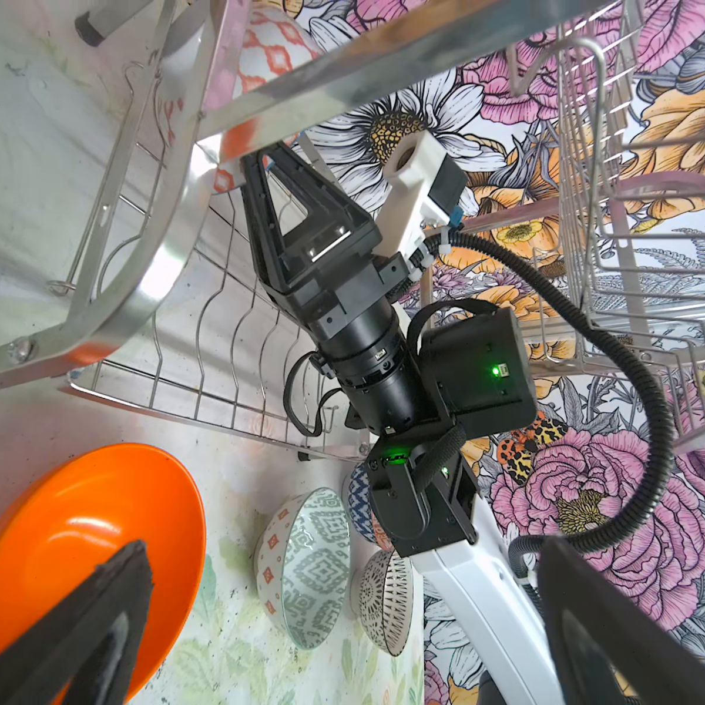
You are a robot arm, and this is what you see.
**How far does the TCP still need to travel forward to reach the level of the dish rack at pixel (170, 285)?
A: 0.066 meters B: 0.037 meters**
A

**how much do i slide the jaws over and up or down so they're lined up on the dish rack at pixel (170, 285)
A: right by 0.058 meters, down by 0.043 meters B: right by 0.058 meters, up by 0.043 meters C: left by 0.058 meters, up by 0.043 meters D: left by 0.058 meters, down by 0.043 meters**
C

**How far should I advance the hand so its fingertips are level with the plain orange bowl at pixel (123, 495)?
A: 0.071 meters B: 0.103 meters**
B

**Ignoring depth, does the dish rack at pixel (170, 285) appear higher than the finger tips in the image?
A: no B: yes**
B

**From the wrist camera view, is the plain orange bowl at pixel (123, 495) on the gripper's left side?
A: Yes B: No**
A

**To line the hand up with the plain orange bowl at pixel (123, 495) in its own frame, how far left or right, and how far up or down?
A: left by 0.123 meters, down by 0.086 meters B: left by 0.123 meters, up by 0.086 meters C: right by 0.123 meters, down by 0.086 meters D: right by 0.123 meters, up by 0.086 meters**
A

